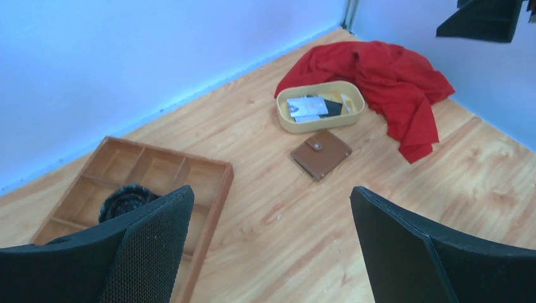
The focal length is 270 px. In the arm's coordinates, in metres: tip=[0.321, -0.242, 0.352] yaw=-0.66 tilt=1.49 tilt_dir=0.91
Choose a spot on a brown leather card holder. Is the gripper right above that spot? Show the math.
Brown leather card holder: at (322, 151)
Spot straight below the gripper: (273, 291)
Gap right in the image ≈ 0.096 m
Gap up in the image ≈ 0.256 m
Image right, in the arm's axes = (cos(yaw), sin(yaw)) = (cos(-0.66), sin(-0.66)) = (0.790, -0.613)
Image up, in the arm's axes = (-sin(yaw), cos(yaw)) = (0.613, 0.790)
Move = gap right × image right + gap up × image up = 0.096 × (0.790, -0.613) + 0.256 × (0.613, 0.790) = (0.233, 0.143) m
Target = tip + move = (0.321, -0.242) + (0.233, 0.143) = (0.554, -0.099) m
Distance to move = √(0.233² + 0.143²) = 0.273 m
Lined up (within 0.02 m)? 0.273 ≥ 0.02, so no
